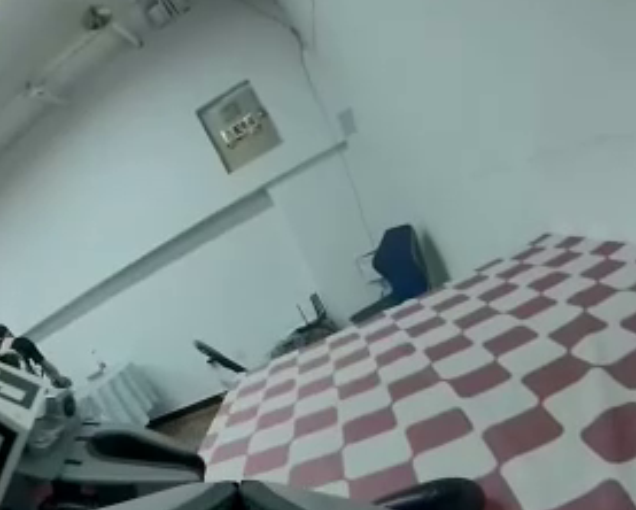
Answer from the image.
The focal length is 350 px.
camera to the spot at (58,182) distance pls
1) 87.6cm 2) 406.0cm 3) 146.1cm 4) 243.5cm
4

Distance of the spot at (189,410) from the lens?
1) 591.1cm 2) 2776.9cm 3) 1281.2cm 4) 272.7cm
4

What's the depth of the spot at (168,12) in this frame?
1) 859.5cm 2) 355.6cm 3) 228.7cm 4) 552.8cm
3

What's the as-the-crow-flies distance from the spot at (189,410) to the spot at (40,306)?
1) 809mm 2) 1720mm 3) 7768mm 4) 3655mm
2

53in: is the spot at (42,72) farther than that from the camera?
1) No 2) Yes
2

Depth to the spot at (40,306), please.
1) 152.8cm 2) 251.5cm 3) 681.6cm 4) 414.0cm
2

